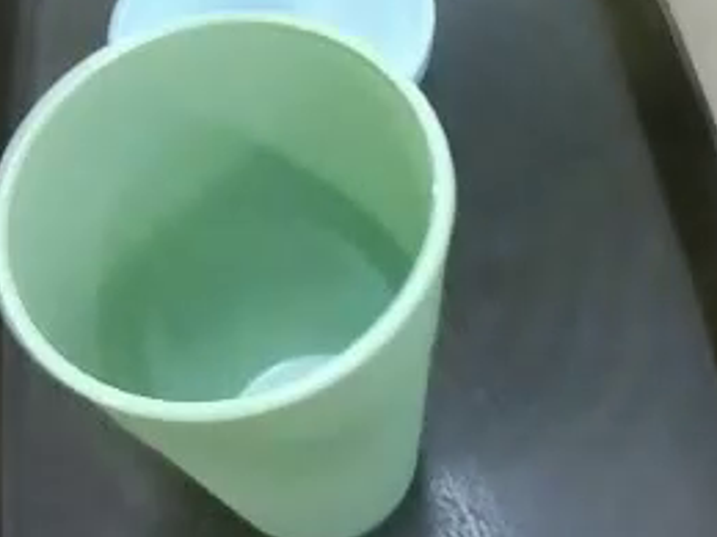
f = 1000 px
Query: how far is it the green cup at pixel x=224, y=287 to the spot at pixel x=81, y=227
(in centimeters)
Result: Approx. 7.0 cm.
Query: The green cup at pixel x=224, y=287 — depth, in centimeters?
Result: Approx. 27.6 cm.
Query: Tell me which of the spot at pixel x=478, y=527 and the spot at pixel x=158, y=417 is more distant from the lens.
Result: The spot at pixel x=478, y=527.
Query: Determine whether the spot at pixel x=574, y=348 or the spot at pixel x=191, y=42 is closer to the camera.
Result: The spot at pixel x=191, y=42.
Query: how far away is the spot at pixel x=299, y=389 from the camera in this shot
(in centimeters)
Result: Approx. 16.2 cm.
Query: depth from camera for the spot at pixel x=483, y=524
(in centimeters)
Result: Approx. 30.8 cm.
